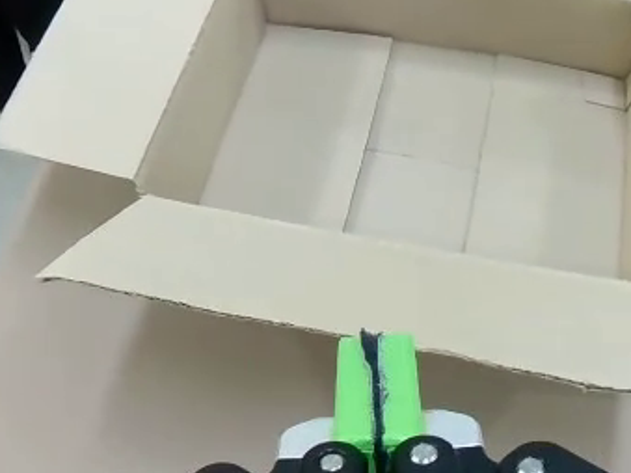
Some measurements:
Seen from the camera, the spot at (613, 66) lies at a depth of 0.555 metres.
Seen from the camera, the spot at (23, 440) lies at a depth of 0.467 metres.
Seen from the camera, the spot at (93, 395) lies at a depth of 0.481 metres.
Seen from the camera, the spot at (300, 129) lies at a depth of 0.566 metres.
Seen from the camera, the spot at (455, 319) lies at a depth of 0.320 metres.
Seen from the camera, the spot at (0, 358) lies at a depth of 0.495 metres.
